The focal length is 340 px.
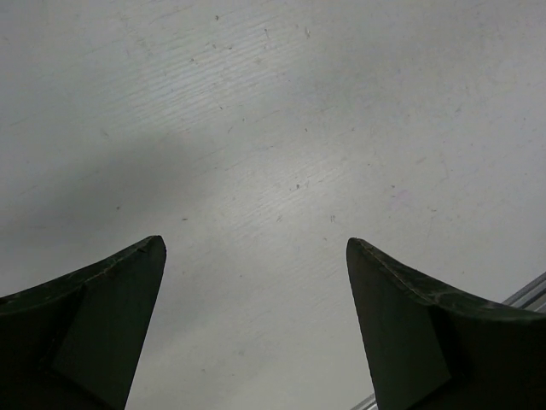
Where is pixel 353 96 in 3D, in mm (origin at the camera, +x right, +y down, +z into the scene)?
(72, -92, 275)

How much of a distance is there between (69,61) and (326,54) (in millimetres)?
181

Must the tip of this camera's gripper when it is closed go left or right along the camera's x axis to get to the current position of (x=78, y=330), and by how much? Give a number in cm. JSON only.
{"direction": "left", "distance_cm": 4.3}

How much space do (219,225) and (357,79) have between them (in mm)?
163

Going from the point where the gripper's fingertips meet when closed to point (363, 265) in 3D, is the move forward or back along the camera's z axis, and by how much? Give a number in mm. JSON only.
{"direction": "back", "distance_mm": 24}

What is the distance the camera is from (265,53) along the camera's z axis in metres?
0.25

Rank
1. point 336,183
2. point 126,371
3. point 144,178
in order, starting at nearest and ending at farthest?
1. point 126,371
2. point 144,178
3. point 336,183

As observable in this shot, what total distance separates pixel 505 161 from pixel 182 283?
34.0 cm

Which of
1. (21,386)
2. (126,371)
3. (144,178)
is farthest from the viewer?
(144,178)

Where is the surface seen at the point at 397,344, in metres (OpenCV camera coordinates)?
(0.036, 0.038, 0.092)

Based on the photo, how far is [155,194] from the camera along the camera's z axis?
243 millimetres

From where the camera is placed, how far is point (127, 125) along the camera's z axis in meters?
0.23

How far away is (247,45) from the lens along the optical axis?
24.1 cm

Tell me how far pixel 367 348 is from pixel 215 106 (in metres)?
0.19

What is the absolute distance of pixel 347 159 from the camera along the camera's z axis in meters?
0.28

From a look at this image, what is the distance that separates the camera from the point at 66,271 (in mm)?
236

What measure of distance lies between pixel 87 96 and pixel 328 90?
17.5 centimetres

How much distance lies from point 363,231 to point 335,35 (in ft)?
0.54

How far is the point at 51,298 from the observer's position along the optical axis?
0.263ft

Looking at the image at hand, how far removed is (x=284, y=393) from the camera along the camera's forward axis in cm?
31.7

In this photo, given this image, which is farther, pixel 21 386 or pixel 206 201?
pixel 206 201

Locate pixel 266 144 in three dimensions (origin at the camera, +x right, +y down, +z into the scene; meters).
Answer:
(0.000, -0.049, 0.261)

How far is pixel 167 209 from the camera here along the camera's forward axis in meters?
0.25

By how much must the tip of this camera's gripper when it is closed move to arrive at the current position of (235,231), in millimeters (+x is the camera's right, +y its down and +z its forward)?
(-20, 2, 118)

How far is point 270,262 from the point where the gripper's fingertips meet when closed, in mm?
137

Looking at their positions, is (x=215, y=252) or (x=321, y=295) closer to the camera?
(x=215, y=252)
